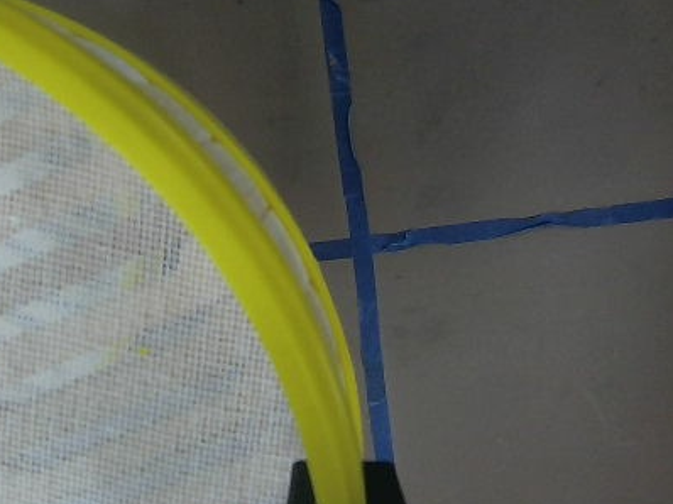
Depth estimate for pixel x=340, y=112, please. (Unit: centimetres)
It's roughly 38.6 centimetres from the lens.

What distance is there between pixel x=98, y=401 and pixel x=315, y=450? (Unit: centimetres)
Around 5.6 centimetres, point to point.

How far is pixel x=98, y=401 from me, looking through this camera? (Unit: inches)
I'd say 6.3 inches.

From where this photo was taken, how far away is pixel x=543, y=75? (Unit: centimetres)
Depth: 38.7 centimetres.

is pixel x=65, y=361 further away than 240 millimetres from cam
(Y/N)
N.

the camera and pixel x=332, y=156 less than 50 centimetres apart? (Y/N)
Y.

